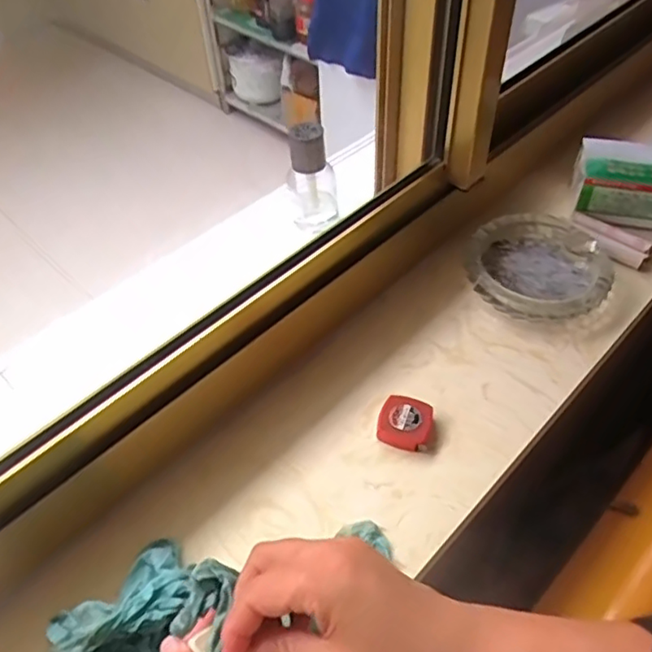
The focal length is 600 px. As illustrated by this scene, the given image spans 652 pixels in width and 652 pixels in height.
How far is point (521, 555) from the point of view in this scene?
1.172 metres

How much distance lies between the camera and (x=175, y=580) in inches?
16.79

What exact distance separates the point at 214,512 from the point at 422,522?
0.178 metres

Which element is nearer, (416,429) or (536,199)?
(416,429)

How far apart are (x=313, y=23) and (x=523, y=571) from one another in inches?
86.64

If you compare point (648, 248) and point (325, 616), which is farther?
point (648, 248)

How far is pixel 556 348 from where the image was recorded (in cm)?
61.2

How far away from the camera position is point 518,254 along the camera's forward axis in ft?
2.295

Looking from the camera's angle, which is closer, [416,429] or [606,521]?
[416,429]

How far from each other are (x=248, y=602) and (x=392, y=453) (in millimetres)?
263

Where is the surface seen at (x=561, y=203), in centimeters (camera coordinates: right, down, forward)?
(32.5, -16.9, 82.4)

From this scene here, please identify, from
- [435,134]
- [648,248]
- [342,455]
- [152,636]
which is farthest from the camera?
[648,248]

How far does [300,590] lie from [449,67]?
1.601 feet

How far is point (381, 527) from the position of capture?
0.490 meters

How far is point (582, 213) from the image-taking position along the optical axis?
2.405ft

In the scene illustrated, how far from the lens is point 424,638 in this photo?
278mm

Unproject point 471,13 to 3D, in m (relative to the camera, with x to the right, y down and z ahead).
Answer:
(0.129, -0.278, 0.530)

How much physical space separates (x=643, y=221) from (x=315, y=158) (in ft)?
1.344

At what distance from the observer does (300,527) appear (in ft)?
1.641

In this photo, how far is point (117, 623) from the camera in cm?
40.6

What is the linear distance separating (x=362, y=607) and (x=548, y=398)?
36.0 centimetres

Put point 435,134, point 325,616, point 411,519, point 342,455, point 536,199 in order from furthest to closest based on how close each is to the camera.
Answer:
1. point 536,199
2. point 435,134
3. point 342,455
4. point 411,519
5. point 325,616

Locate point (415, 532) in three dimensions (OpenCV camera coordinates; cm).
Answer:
(7.3, 16.8, 48.6)
